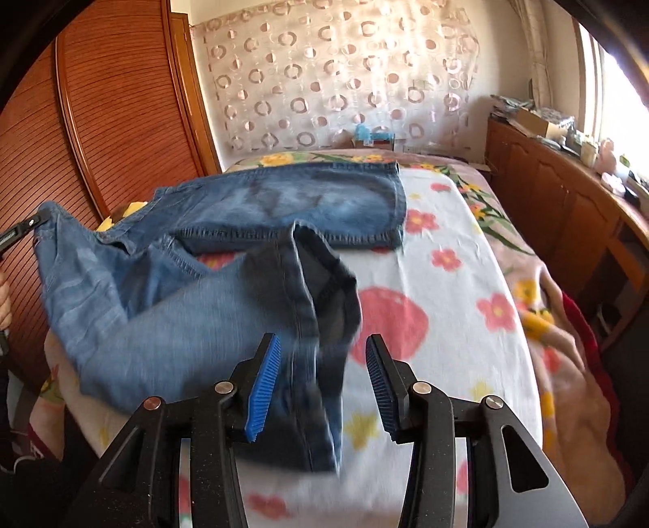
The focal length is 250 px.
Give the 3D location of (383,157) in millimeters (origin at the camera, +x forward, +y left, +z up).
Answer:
(1164, -316, 610)

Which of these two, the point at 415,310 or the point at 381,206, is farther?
the point at 381,206

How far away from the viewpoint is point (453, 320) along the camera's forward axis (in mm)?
192

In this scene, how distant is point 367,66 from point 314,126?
66.9 centimetres

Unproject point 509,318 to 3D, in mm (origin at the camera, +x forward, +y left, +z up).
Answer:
(179, -170, -38)

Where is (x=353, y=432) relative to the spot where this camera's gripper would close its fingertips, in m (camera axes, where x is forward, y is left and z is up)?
(0.010, -0.020, -0.064)

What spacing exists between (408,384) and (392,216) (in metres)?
0.258

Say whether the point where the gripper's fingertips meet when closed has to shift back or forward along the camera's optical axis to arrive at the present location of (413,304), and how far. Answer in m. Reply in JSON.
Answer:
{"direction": "forward", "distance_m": 0.082}

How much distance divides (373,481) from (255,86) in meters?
2.292

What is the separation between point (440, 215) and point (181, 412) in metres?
0.338

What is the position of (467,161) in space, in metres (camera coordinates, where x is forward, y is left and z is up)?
(1.603, -1.159, 0.919)

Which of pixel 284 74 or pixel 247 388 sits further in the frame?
pixel 284 74

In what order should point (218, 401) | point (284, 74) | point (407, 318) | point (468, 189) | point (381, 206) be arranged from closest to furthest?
point (218, 401) → point (407, 318) → point (381, 206) → point (468, 189) → point (284, 74)

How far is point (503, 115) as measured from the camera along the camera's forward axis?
1.151 m

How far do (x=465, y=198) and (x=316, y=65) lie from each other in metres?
1.567

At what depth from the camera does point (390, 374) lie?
3.27 inches

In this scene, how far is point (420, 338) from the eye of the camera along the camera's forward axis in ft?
0.607

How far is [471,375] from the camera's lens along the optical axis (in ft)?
0.503

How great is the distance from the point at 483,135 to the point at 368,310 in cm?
206.9

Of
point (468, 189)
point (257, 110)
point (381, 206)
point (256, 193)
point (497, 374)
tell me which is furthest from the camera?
point (257, 110)

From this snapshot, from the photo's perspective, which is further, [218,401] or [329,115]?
[329,115]

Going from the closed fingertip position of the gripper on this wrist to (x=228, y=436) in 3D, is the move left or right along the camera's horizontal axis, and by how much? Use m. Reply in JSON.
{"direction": "left", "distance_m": 0.028}

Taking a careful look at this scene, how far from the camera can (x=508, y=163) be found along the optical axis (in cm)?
121.3

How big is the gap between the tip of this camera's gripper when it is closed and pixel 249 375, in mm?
54

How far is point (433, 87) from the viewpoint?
131.0 cm

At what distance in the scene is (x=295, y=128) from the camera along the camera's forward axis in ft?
5.947

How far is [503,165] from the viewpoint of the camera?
1.286 meters
